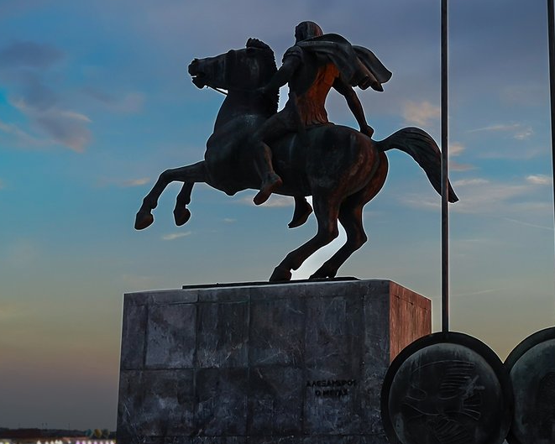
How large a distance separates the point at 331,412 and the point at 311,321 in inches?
49.3

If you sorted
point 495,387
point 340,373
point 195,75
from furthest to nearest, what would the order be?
point 195,75
point 340,373
point 495,387

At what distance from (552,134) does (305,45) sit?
23.3ft

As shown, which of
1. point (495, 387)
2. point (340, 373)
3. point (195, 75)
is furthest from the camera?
point (195, 75)

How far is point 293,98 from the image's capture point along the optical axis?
13496 mm

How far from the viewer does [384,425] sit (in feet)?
22.5

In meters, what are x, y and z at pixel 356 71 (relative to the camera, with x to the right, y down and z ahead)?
(1.13, -2.16, 13.16)

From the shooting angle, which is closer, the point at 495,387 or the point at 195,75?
the point at 495,387

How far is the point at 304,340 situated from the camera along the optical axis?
12.6m

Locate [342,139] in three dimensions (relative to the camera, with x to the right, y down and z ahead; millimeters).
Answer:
(933, -1187, 13254)

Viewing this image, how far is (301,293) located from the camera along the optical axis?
1279 centimetres

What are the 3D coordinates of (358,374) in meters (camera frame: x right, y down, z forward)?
(1.07, 2.01, 12.20)

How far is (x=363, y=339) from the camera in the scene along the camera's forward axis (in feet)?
40.3

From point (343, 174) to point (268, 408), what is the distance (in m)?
3.43

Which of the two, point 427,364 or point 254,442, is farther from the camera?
point 254,442

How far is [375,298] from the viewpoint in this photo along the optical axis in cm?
1237

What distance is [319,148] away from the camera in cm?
1333

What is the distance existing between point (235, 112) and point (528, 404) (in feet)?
28.3

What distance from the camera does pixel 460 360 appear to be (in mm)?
6620

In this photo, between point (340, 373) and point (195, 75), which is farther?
point (195, 75)

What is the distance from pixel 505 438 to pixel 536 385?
427mm

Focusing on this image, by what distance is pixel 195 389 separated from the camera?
13.1 m

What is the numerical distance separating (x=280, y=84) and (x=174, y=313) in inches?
146
